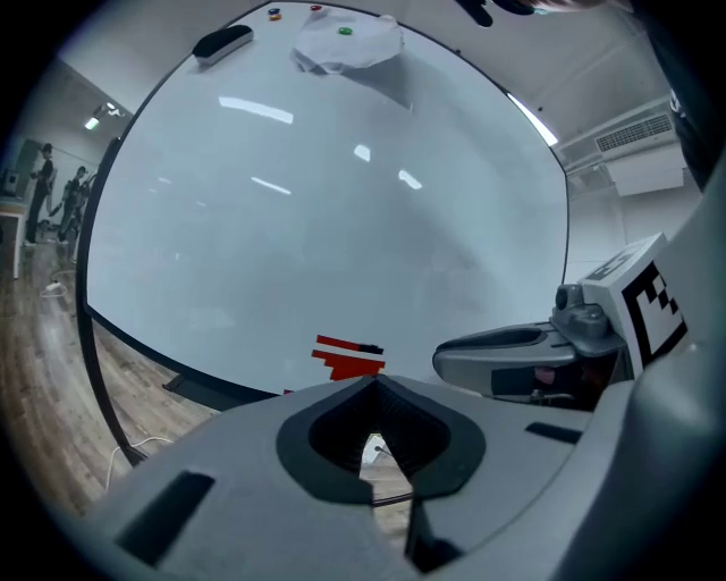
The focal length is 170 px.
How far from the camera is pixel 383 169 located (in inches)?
7.89

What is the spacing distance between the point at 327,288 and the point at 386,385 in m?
0.137

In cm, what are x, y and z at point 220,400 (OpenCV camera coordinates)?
(-18.6, 14.1, 15.7)

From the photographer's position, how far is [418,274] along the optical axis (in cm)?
23.2

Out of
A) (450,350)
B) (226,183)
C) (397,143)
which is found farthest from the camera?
(397,143)

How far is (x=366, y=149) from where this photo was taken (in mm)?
191

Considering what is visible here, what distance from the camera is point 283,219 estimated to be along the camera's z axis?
0.586 ft

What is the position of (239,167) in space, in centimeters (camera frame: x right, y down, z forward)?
(-15.4, -14.9, 15.4)

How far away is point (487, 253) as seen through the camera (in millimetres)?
265

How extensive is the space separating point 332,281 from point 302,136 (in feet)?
0.634

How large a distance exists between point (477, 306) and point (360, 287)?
0.703ft

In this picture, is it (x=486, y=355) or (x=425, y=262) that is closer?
(x=486, y=355)

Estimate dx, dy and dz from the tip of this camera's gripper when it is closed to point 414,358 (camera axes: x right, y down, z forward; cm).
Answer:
(6.6, 5.2, 14.0)

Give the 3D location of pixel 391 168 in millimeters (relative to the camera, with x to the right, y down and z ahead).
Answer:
(34, -165, 203)

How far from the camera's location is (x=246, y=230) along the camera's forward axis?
0.555 ft

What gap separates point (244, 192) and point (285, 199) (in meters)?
0.052

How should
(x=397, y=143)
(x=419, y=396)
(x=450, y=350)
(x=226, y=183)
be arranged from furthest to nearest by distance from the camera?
(x=397, y=143), (x=226, y=183), (x=450, y=350), (x=419, y=396)

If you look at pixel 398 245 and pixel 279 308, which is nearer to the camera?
pixel 279 308

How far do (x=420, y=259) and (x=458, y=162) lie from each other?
19.0 cm

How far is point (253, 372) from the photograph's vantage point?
190 mm

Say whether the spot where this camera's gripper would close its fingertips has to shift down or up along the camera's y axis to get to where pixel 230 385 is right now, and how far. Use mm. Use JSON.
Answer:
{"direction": "down", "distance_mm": 77}

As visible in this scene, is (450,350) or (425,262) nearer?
(450,350)

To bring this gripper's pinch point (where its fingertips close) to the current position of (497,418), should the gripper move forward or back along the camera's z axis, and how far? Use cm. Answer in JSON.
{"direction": "back", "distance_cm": 6.4}

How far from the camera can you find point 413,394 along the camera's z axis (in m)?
0.079

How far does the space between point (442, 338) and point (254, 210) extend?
32.0cm

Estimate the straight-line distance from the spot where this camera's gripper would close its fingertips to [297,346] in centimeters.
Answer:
13.3

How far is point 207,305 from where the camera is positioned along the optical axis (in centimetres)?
16.6
